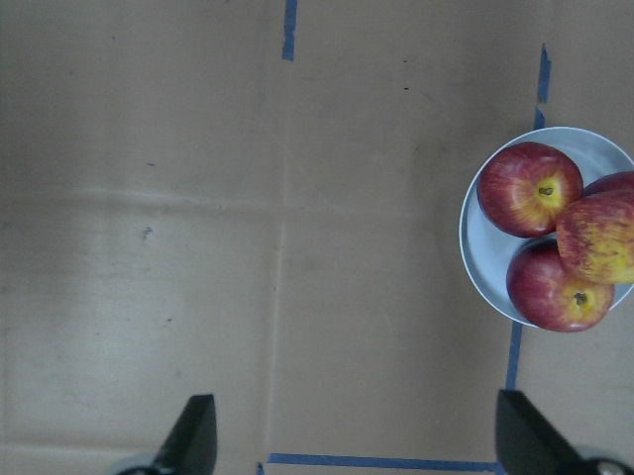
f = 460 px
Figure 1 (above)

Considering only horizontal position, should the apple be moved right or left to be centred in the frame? left
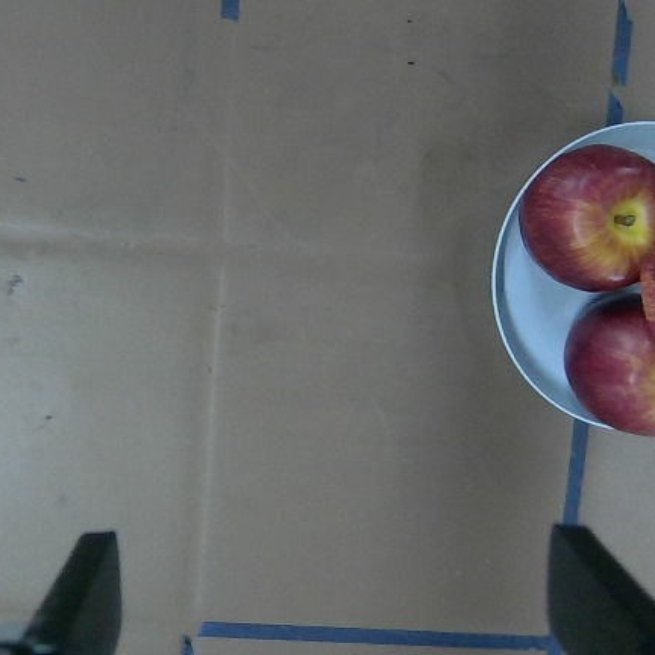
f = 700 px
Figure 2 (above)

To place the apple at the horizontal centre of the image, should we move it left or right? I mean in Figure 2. left
